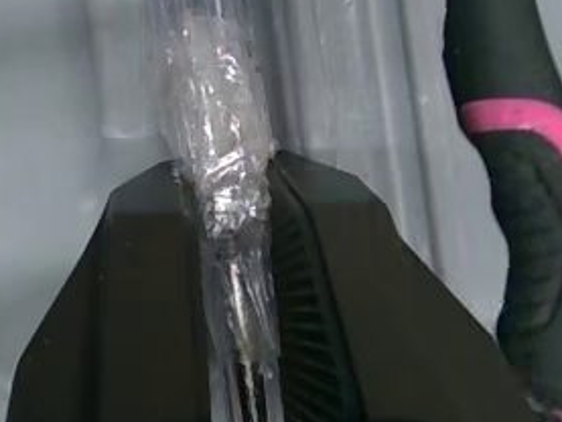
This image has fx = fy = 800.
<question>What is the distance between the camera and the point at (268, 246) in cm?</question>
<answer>9.3 centimetres</answer>
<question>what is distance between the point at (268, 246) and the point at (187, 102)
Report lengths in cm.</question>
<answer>2.0 centimetres</answer>
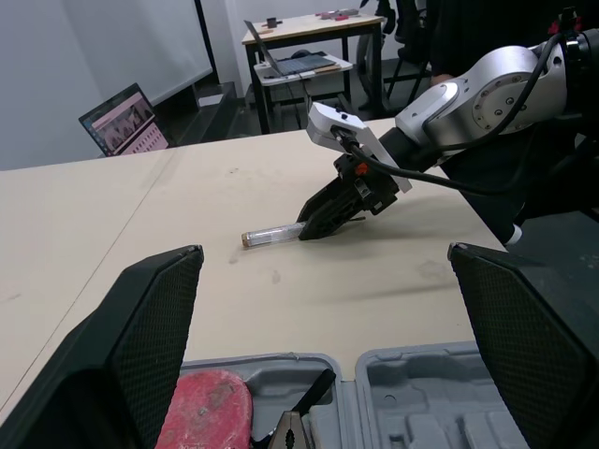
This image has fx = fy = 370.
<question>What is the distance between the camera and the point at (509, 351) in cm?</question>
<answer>7.5 centimetres</answer>
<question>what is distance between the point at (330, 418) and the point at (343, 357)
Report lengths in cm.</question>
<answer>4.6 centimetres</answer>
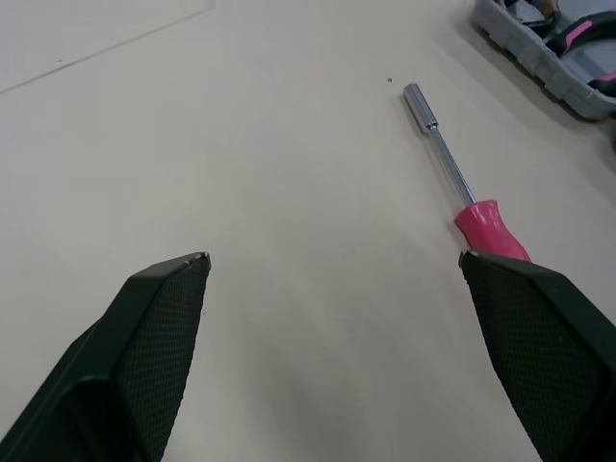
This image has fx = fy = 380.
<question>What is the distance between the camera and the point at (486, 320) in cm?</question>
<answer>9.0 centimetres</answer>
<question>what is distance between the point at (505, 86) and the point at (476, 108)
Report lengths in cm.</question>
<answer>2.9 centimetres</answer>
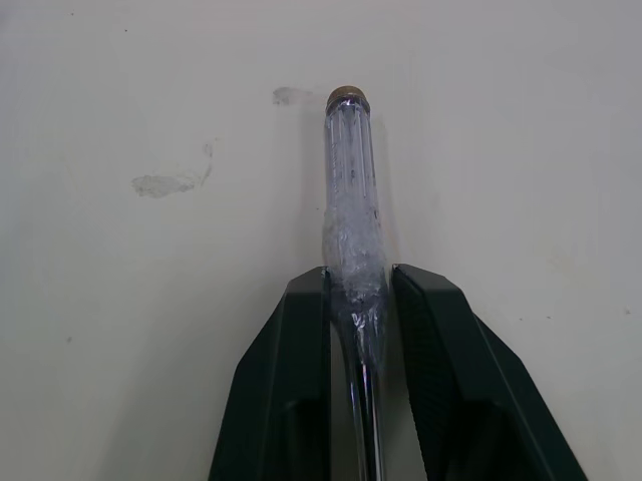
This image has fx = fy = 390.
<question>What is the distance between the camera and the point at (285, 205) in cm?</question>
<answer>10.9 centimetres</answer>
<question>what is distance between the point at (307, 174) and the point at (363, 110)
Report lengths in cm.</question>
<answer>2.5 centimetres</answer>
